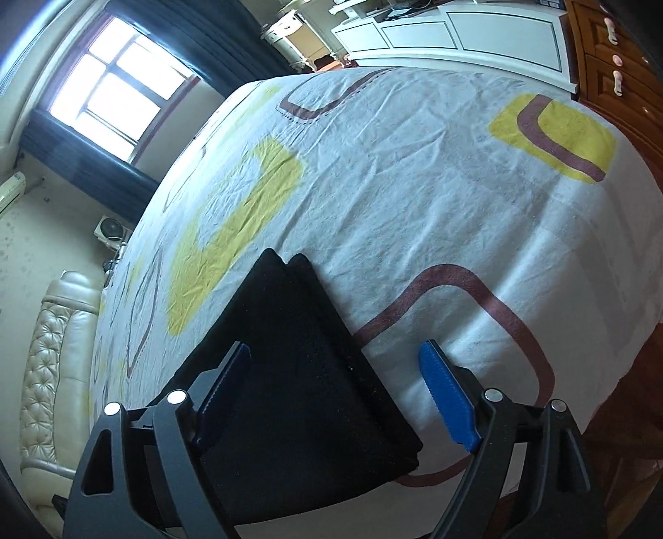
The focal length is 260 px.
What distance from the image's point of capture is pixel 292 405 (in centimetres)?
12.5

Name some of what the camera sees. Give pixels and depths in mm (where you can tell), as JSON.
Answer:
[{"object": "pants", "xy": [298, 373], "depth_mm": 130}, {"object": "sheet", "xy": [414, 186], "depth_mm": 142}, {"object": "padded headboard", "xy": [49, 353]}]

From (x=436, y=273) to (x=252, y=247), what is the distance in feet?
0.519

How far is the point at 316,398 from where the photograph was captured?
4.70 inches

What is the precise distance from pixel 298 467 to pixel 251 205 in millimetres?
240

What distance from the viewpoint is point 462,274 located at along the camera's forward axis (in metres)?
0.107

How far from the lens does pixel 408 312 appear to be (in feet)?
0.383

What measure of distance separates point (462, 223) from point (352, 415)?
0.108 meters

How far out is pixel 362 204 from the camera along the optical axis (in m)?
0.160

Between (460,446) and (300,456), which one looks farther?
(300,456)

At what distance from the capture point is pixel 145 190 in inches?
87.50

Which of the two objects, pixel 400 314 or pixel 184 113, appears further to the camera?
pixel 184 113

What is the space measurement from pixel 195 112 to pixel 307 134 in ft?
9.694

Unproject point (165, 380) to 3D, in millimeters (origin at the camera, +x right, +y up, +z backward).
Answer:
(-202, -122, -240)

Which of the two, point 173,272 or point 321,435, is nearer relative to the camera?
point 321,435

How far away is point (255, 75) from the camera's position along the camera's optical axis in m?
1.992

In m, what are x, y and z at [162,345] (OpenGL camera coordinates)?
(-0.226, -0.087, -0.273)

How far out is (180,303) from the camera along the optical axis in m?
0.273
